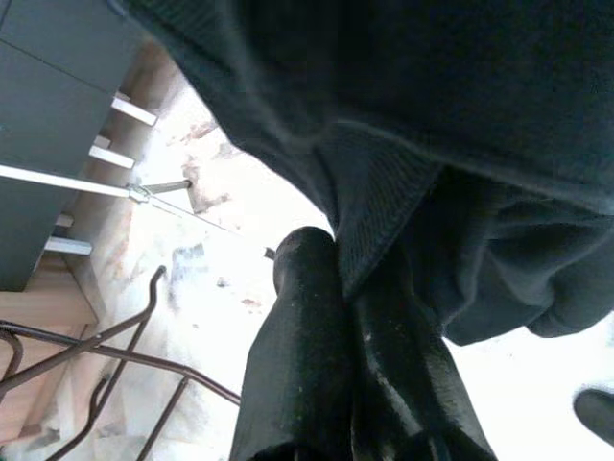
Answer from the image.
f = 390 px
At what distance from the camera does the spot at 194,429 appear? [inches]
38.8 inches

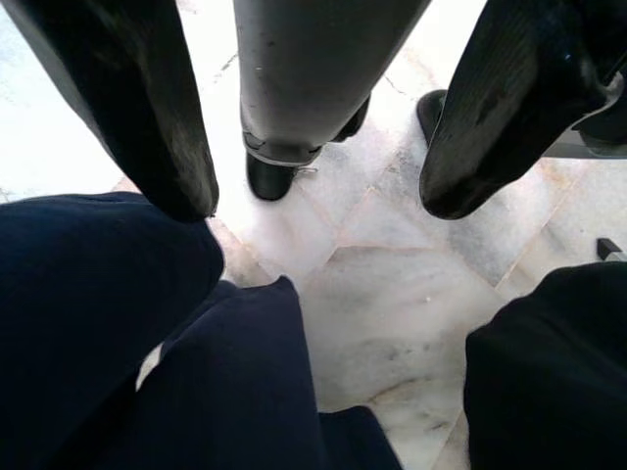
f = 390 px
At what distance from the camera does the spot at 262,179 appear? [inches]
21.6 inches

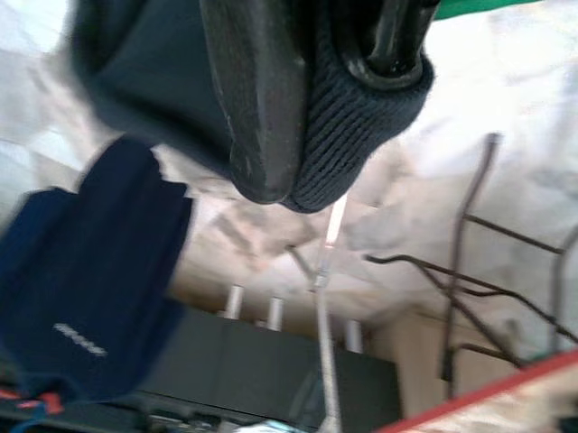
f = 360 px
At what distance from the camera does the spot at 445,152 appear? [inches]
37.4 inches

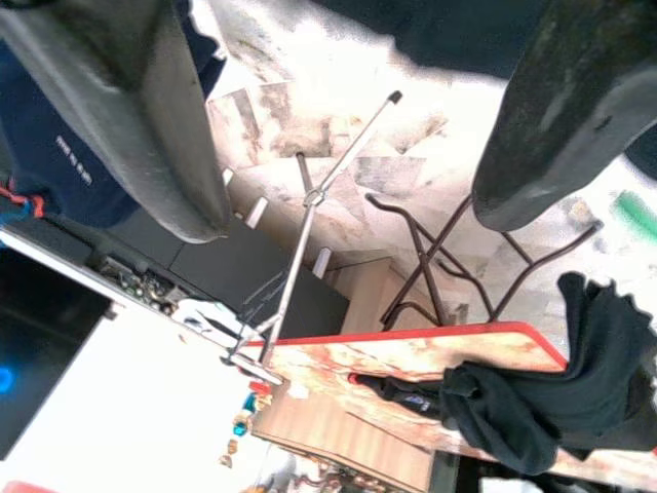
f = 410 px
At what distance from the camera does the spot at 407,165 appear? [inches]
48.6 inches

